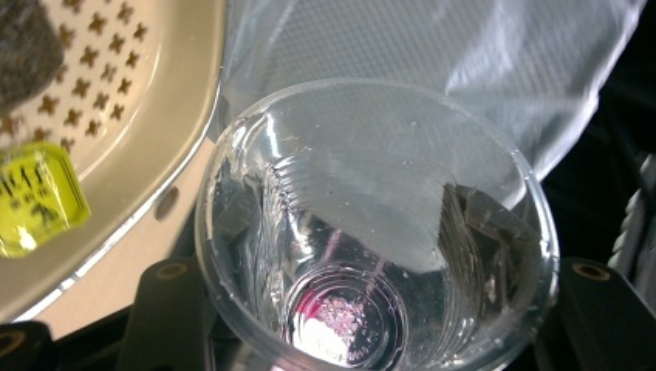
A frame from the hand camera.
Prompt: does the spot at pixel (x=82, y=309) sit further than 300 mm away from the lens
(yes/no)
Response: Yes.

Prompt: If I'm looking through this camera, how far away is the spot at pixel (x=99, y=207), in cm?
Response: ~13.0 cm.

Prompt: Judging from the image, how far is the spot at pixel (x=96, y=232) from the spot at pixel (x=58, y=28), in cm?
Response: ~7.0 cm.

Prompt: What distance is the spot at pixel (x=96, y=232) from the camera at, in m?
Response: ~0.125 m.

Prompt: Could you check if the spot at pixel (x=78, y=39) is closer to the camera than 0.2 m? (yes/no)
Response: Yes.

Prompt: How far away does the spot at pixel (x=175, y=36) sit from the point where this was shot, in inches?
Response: ~5.6 in.

